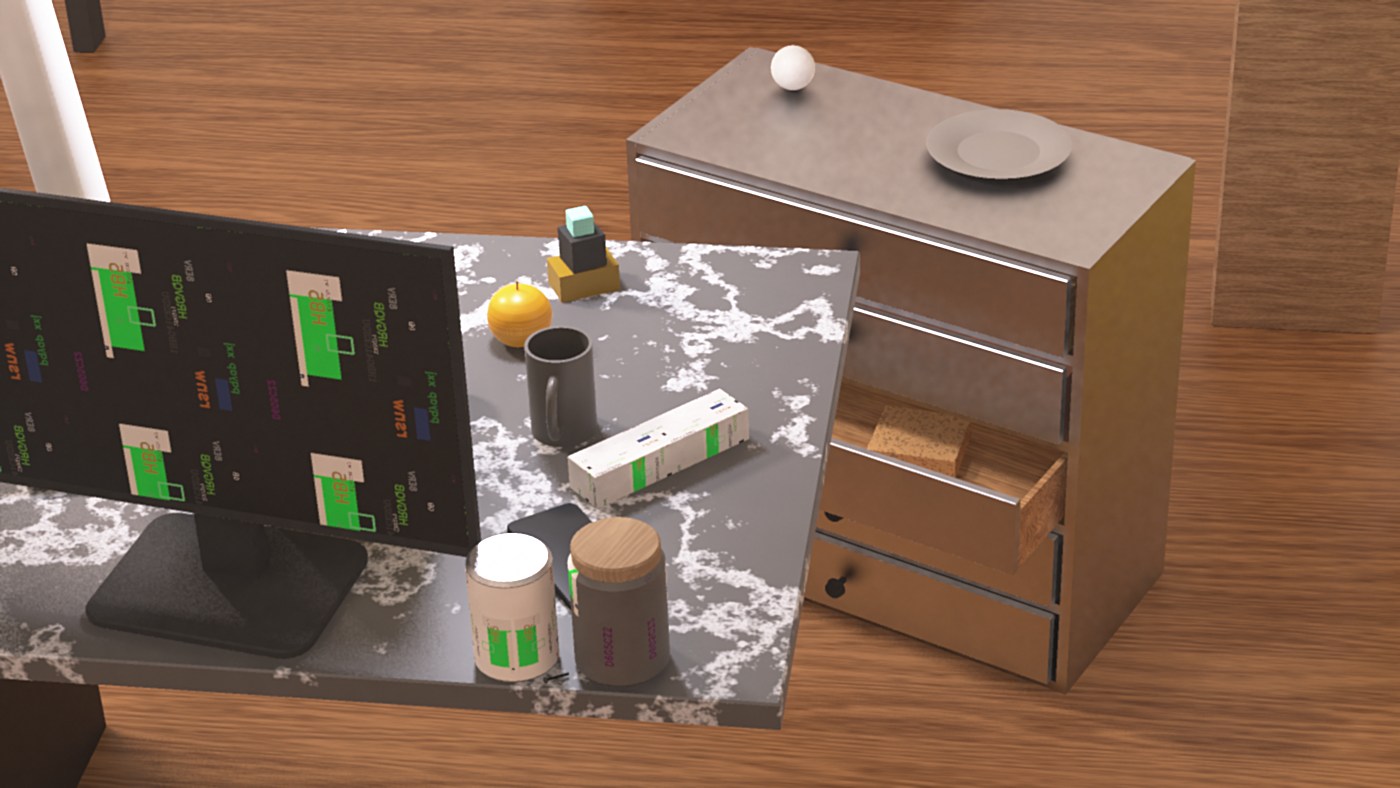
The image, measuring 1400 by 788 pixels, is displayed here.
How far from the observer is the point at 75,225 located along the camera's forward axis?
7.510 ft

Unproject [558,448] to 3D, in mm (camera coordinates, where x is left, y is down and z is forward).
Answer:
(137, 53, 2642)

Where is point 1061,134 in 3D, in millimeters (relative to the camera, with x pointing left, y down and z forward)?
(-449, -322, 3382)

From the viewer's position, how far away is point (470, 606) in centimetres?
232.8

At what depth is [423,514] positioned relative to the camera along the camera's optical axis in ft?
7.711

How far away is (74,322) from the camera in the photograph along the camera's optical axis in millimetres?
2348

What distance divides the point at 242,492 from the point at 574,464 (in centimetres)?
32.8

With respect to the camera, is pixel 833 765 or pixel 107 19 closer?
pixel 833 765

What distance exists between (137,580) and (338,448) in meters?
0.269

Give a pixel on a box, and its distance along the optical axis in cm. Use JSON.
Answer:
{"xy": [658, 448], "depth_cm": 257.3}

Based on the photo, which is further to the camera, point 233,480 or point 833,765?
point 833,765

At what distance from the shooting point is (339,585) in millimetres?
2454

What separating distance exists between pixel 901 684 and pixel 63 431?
1410 mm

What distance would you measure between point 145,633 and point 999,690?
140.3cm

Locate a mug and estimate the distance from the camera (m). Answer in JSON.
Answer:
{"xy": [561, 386], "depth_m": 2.605}

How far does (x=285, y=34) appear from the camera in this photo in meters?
5.169

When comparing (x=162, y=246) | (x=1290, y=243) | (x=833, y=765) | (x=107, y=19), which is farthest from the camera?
(x=107, y=19)

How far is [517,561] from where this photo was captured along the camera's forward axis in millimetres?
2309

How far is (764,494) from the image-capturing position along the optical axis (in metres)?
2.568
